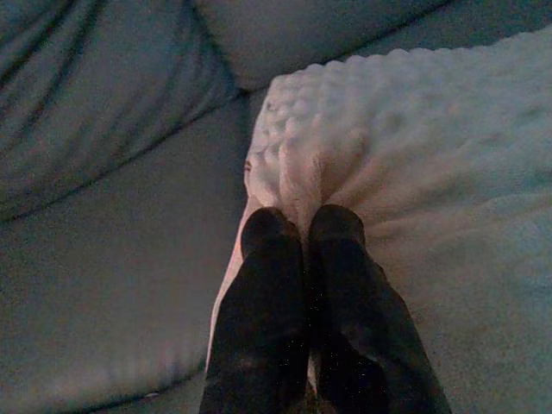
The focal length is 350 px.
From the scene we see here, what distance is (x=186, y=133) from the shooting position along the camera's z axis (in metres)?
0.36

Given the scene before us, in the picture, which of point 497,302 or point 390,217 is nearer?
point 497,302

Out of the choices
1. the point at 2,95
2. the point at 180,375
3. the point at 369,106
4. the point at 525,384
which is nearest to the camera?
the point at 525,384

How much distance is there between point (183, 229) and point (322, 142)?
219mm

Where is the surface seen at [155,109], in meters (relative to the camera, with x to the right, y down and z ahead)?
(-0.131, -0.103, 0.370)

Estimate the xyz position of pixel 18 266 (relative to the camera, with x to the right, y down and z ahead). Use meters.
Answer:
(-0.288, 0.067, 0.384)

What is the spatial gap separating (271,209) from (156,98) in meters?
0.32

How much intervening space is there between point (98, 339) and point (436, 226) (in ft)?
0.97

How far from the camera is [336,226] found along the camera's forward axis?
0.08 m

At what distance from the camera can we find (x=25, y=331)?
33.4cm

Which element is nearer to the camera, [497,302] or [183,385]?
[497,302]

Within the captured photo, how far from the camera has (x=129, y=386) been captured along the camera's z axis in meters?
0.26

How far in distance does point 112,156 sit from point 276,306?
388 mm

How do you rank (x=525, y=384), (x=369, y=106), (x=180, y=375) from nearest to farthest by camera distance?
(x=525, y=384) < (x=369, y=106) < (x=180, y=375)

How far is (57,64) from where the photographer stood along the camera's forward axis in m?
0.34

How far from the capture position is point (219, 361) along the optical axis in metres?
0.06

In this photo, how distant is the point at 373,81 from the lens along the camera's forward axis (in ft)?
0.50

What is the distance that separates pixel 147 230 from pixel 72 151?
146mm

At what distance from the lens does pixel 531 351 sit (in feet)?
0.24

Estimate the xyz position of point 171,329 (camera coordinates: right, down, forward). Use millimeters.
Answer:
(-83, 94, 268)

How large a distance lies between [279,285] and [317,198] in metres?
0.04

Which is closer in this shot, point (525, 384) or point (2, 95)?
point (525, 384)

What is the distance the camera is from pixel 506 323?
0.260 ft
